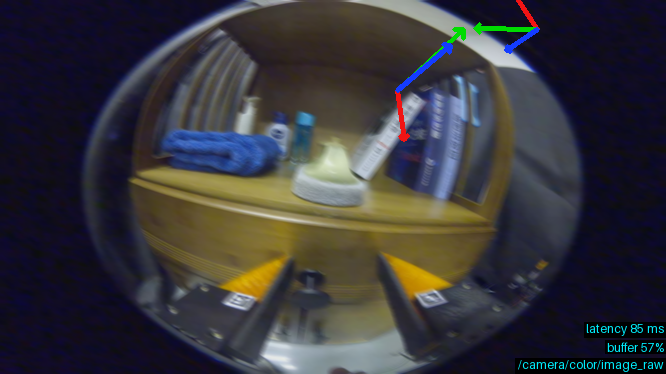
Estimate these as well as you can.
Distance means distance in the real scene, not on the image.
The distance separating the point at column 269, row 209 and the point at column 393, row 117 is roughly 12.1 inches.
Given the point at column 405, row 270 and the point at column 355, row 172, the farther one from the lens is the point at column 355, row 172.
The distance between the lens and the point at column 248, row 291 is 3.0 inches.
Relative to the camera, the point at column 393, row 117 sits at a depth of 11.8 inches.
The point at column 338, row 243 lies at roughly 5.5 inches from the camera.
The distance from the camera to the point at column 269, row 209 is 5.4 inches.
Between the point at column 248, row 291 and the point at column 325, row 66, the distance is 23.7 inches.
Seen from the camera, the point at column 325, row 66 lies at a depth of 14.9 inches.
